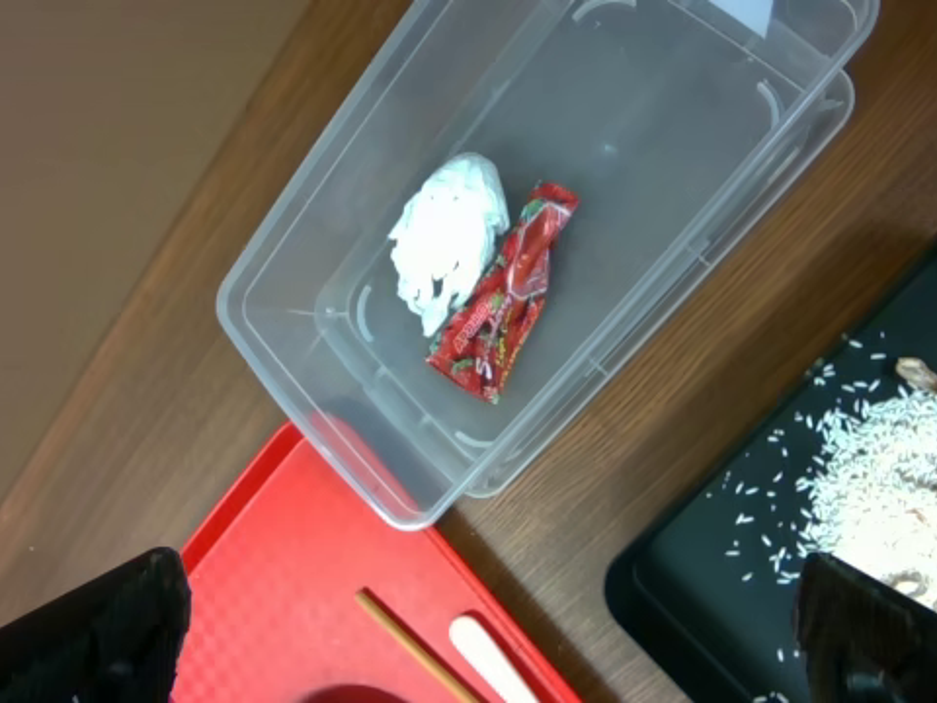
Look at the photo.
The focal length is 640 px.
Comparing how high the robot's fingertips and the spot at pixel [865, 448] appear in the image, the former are lower.
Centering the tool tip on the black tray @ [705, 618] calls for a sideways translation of 12.0 centimetres to the right.
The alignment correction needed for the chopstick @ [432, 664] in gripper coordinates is 3.9 centimetres to the left and 28.7 centimetres down.
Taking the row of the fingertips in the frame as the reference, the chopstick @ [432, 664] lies below it.
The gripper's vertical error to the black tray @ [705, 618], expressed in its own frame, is 21.3 centimetres down.
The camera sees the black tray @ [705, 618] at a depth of 35.4 centimetres.
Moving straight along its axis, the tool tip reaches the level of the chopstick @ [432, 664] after 21.7 centimetres.
